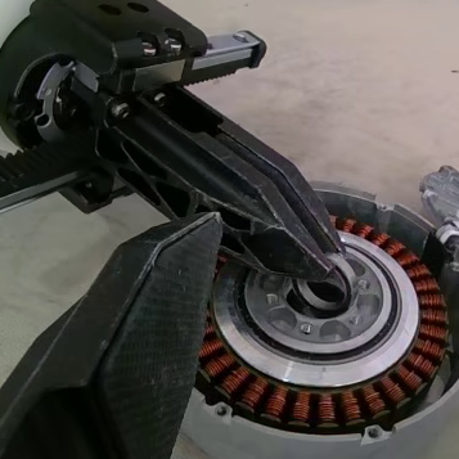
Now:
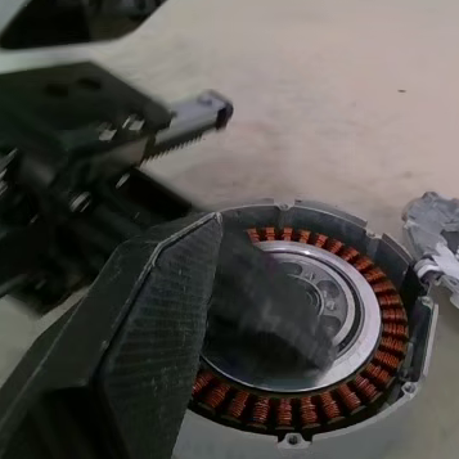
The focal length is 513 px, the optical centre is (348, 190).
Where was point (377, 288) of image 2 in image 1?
[402, 261]
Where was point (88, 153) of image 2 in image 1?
moved
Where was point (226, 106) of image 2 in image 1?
moved
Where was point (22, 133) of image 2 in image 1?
moved
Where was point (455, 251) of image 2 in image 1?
out of view
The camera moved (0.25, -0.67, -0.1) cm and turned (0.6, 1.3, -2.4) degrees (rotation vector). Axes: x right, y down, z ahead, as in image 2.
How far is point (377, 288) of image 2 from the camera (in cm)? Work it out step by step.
Same point in image 1: (402, 261)
Lens distortion: small
Corrected for the turn = (402, 261) rotated by (-0.6, -1.3, 2.4) degrees = (387, 268)
Shift in y = 268 - 288 = -20 px
Pixels from centre = 268 - 190 = 78 px
Depth = (focal length * move down - pixels from centre * move ahead) / shift = (513 * (-0.67) - 78 * (-0.1)) / (-20) = (-343.71 - (-7.8)) / (-20) = -335.91 / (-20) = 16.8 cm
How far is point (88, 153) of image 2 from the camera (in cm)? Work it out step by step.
Same point in image 1: it moved, so can't triangulate
Estimated depth ≈ 11.8 cm
